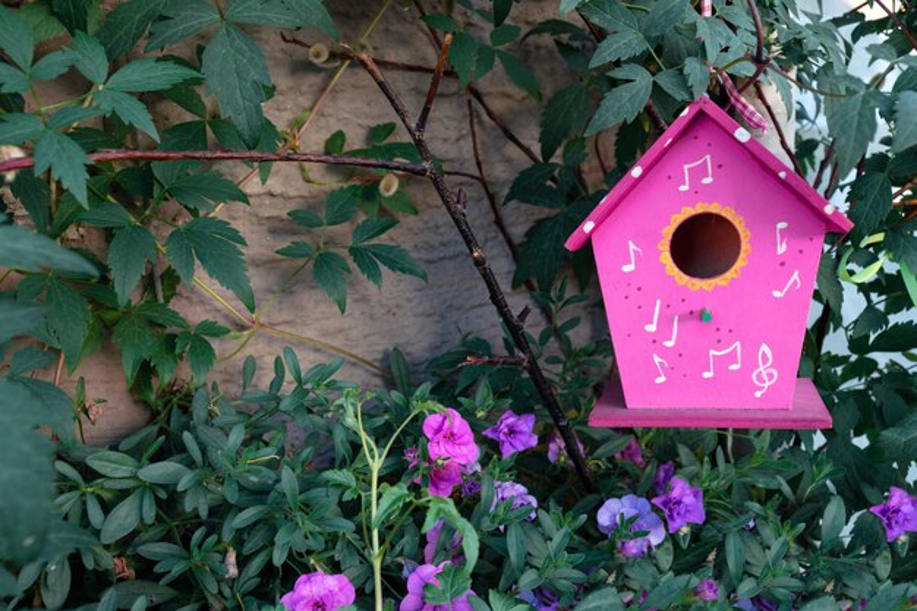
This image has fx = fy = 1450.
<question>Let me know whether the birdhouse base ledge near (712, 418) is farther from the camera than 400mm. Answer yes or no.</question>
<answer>yes</answer>
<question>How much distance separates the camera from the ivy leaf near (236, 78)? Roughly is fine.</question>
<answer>Roughly 856mm.</answer>
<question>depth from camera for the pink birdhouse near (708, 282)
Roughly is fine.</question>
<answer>Roughly 877mm from the viewpoint.</answer>
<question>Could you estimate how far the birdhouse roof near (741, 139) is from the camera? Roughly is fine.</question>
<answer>835mm or so.</answer>
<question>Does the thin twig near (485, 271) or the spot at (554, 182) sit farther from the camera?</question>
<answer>The more distant is the spot at (554, 182).</answer>
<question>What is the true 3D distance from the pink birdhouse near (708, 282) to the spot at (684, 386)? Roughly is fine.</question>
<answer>Roughly 67mm.</answer>
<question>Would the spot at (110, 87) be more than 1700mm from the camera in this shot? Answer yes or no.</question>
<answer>no</answer>
